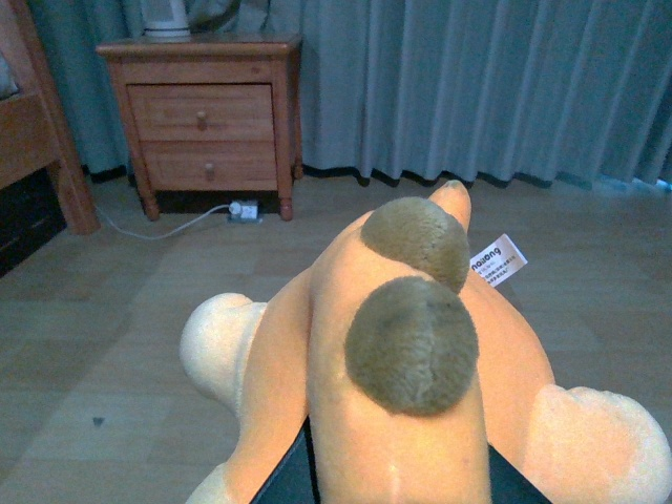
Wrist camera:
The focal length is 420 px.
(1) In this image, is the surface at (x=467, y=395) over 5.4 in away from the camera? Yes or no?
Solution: no
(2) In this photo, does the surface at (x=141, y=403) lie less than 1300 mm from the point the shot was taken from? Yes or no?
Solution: yes
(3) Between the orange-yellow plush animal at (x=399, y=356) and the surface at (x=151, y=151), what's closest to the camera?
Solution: the orange-yellow plush animal at (x=399, y=356)
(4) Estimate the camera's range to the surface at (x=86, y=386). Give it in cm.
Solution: 75.1 cm
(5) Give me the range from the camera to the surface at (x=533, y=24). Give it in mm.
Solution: 1229 mm
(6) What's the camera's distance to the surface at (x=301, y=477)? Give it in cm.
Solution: 6.8 cm
